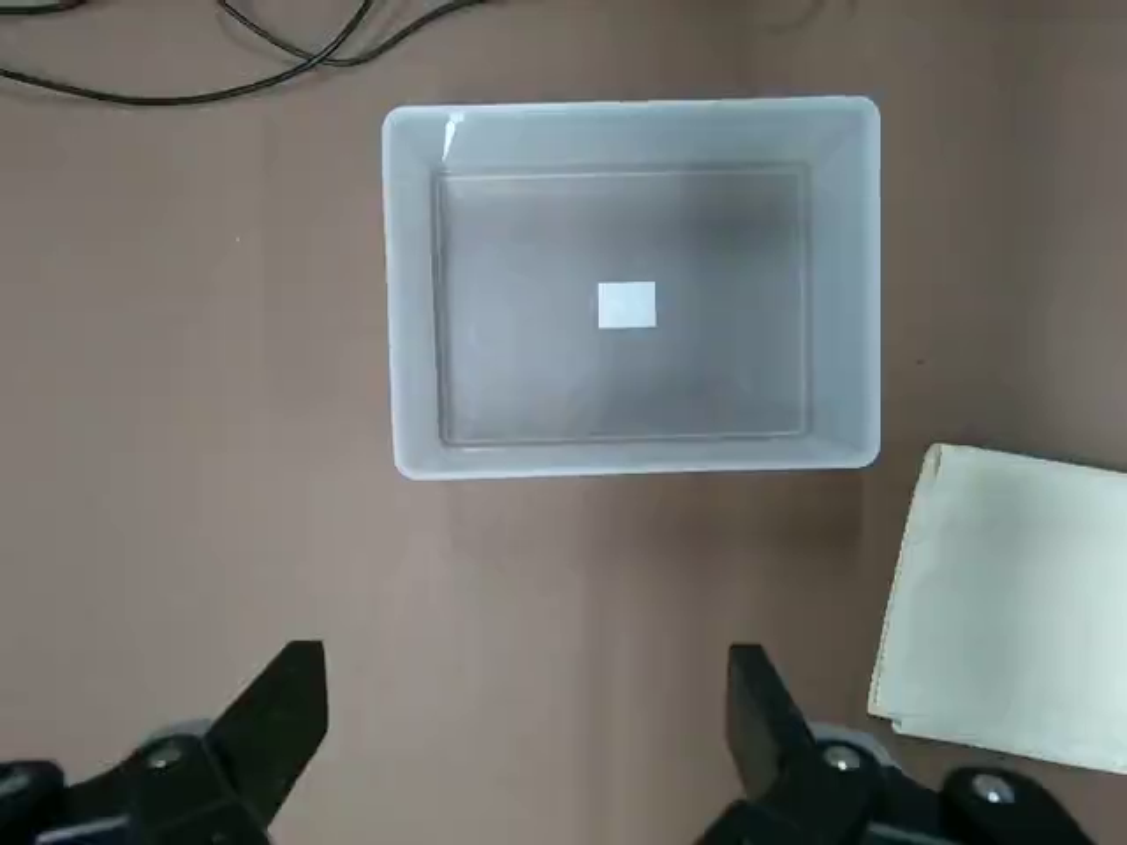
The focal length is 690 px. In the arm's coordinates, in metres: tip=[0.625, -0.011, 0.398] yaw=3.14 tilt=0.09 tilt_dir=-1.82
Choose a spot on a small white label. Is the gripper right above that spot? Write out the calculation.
Small white label: at (627, 303)
Spot straight below the gripper: (554, 474)
Error right in the image ≈ 0.060 m
Error up in the image ≈ 0.137 m
Image right, in the arm's axes = (cos(yaw), sin(yaw)) = (cos(3.14), sin(3.14)) = (-1.000, 0.002)
Image up, in the arm's axes = (-sin(yaw), cos(yaw)) = (-0.002, -1.000)
Move = error right × image right + error up × image up = 0.060 × (-1.000, 0.002) + 0.137 × (-0.002, -1.000) = (-0.060, -0.137) m
Goal = tip + move = (0.625, -0.011) + (-0.060, -0.137) = (0.565, -0.148) m
Distance to move = √((-0.060)² + (-0.137)²) = 0.150 m
Lined up (within 0.02 m)? 0.150 ≥ 0.02, so no
